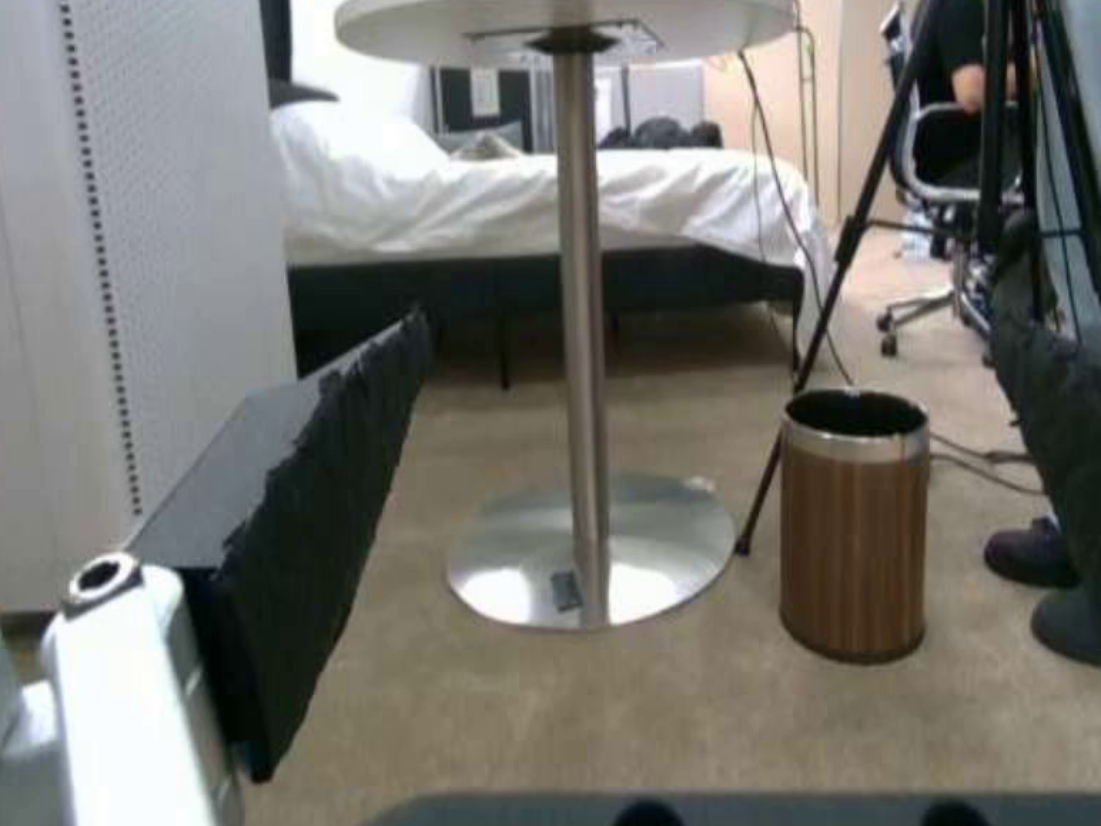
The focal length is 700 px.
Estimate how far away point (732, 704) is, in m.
0.88
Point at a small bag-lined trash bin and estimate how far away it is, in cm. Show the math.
Position in the image: (853, 485)
Opposite edges: (782, 525), (925, 527)
Size in the image = sqrt((925 - 782)^2 + (527 - 525)^2) = 143 px
True size ≈ 19.0 cm
Distance from the camera = focal length * true size / size in the image = 700 * 19.0 / 143 = 93.0 cm
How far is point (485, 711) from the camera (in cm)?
88.1
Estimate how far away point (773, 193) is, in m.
2.10
